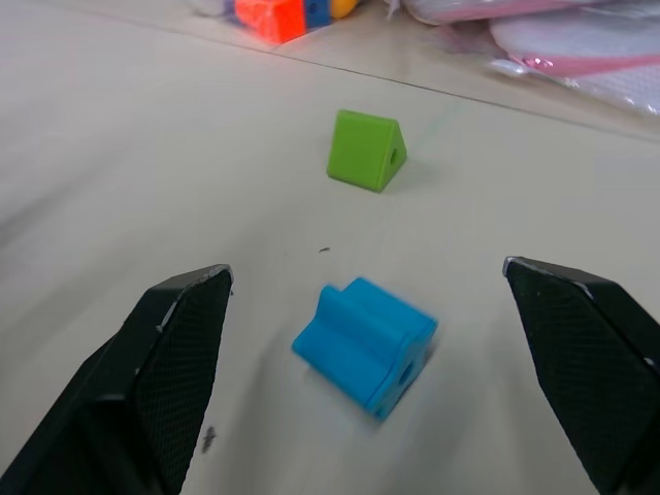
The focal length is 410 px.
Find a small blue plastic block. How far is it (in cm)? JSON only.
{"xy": [365, 340], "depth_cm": 11.0}
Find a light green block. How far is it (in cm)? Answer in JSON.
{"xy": [367, 154], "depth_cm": 18.4}
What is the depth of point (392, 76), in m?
0.278
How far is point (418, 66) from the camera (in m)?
0.287
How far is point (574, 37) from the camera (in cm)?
25.1
